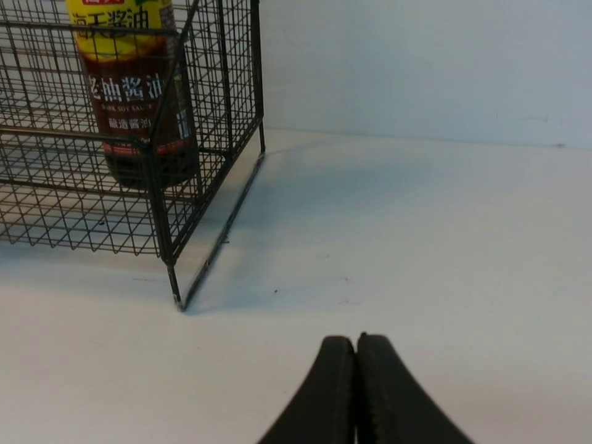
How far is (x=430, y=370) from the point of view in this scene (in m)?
0.325

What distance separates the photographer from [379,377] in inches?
3.66

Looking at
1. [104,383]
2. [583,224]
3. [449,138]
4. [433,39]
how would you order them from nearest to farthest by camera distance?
[104,383], [583,224], [433,39], [449,138]

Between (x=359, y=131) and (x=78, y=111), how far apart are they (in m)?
0.299

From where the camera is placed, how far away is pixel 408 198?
1.592 ft

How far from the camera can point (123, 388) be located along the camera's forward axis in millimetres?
321

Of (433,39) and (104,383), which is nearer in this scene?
(104,383)

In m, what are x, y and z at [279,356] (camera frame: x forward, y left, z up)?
(0.338, 0.010, -0.081)

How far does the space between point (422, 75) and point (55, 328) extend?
0.391m

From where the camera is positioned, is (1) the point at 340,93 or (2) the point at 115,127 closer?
(2) the point at 115,127

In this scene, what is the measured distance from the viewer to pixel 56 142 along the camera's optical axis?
55.6 centimetres

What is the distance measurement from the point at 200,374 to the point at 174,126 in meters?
0.164

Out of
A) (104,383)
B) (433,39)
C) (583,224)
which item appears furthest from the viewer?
(433,39)

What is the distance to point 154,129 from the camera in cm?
30.1

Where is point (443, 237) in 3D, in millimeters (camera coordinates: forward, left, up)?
(436, -117, -12)

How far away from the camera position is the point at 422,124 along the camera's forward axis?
1.887 ft

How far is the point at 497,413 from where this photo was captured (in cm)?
30.0

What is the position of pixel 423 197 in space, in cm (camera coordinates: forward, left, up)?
(48.7, -11.3, 2.2)

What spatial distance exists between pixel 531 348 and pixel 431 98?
30.0cm

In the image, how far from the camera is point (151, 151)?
11.78 inches

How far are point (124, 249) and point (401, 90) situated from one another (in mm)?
308

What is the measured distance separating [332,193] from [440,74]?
0.554ft
